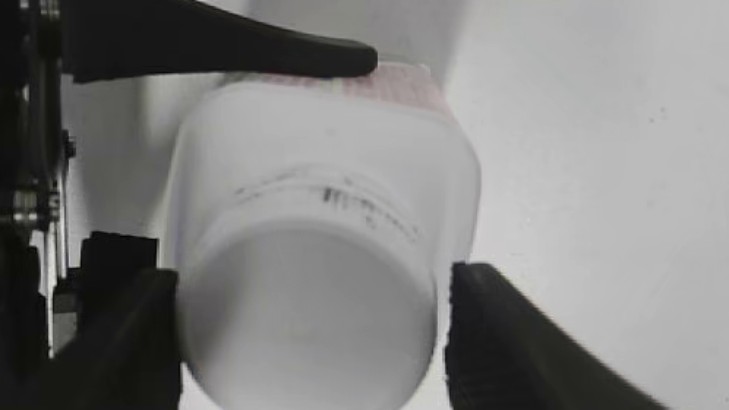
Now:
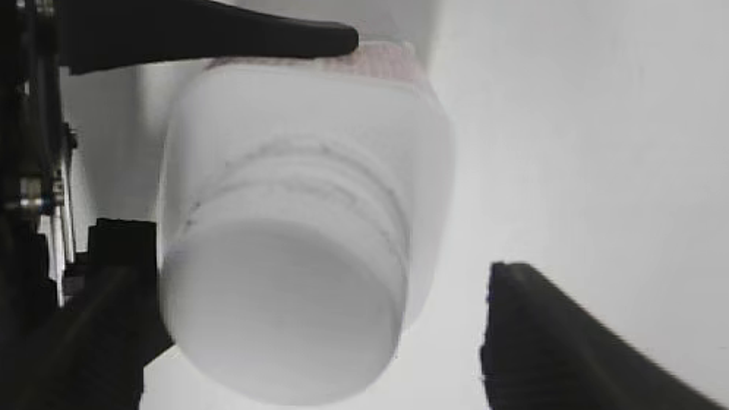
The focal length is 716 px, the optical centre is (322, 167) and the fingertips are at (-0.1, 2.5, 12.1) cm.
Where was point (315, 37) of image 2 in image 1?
[332, 55]
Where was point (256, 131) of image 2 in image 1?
[271, 155]
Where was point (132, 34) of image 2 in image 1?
[140, 44]
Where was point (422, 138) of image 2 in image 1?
[443, 169]
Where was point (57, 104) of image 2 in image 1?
[57, 112]
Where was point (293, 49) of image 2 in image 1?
[309, 67]
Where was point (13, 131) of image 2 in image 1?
[10, 139]
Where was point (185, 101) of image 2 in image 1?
[194, 119]
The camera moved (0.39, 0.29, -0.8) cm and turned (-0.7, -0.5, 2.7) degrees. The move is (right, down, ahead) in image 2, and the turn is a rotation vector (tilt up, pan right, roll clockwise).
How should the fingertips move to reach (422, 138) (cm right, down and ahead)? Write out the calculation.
In image 1: (443, 169)
Lens distortion: small
Corrected for the turn = (443, 169) rotated by (0.7, 0.5, -2.7) degrees = (449, 154)
Parallax in x = 449 - 422 = 27 px
Pixels from centre = 449 - 322 = 127 px
Depth = (focal length * move right - pixels from centre * move ahead) / parallax = (716 * 0.39 - 127 * (-0.8)) / 27 = (279.24 - (-101.6)) / 27 = 380.84 / 27 = 14.1 cm
Right of the camera = (x - centre x) * depth / focal length = (422 - 322) * 14.1 / 716 = 2.0 cm
Down from the camera = (y - centre y) * depth / focal length = (138 - 167) * 14.1 / 716 = -0.6 cm
Offset = (right, down, depth) - fingertips = (2.0, -0.6, 14.1) - (-0.1, 2.5, 12.1) = (2.1, -3.1, 2.0) cm
Between the fingers? no
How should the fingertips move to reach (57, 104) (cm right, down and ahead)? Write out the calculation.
In image 1: (57, 112)
Lens distortion: small, but the point shifts too little to triangulate reliably
Depth by eye: about 16.6 cm
Right of the camera = (x - centre x) * depth / focal length = (57 - 322) * 16.6 / 716 = -6.1 cm
Down from the camera = (y - centre y) * depth / focal length = (104 - 167) * 16.6 / 716 = -1.5 cm
Offset = (right, down, depth) - fingertips = (-6.1, -1.5, 16.6) - (-0.1, 2.5, 12.1) = (-6.0, -4.0, 4.5) cm
Between the fingers? no
